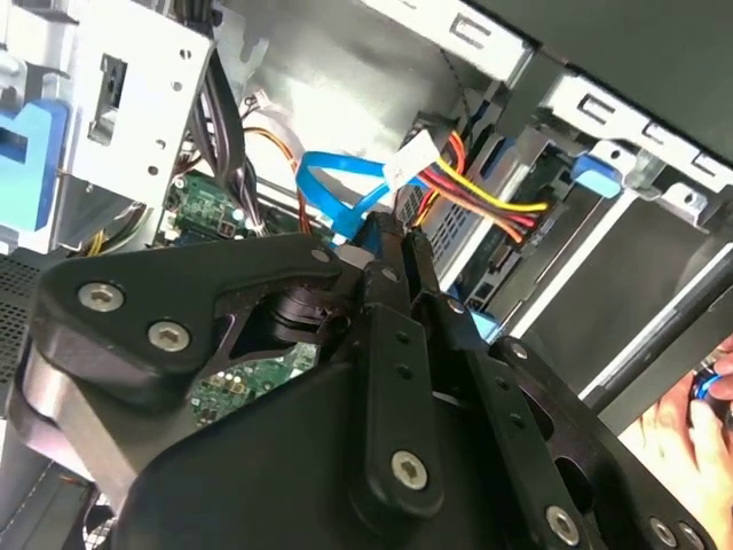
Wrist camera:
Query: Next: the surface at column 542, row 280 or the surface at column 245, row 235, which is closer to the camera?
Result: The surface at column 542, row 280
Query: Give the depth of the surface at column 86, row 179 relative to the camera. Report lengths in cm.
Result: Approximately 15.5 centimetres
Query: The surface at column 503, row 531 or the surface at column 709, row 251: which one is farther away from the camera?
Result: The surface at column 709, row 251
